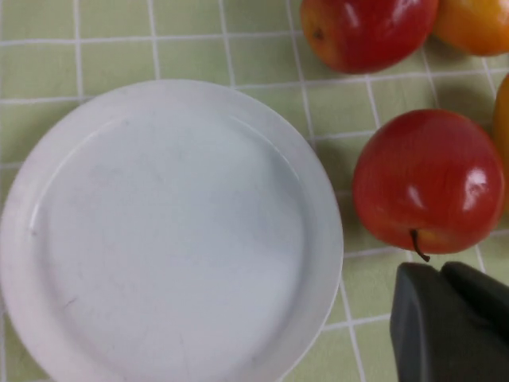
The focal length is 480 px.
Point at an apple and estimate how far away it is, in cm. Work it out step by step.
Pixel: (428, 183)
Edges: (403, 249), (460, 115)
Apparent span = sqrt((460 - 403)**2 + (249 - 115)**2) = 146 px
True span ~ 7.7 cm
Depth = focal length * true span / apparent span = 480 * 7.7 / 146 = 25.3 cm
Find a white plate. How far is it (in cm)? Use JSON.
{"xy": [172, 236], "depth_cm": 28.3}
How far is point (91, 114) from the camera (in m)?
0.283
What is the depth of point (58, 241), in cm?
27.2
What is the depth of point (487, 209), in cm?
24.2
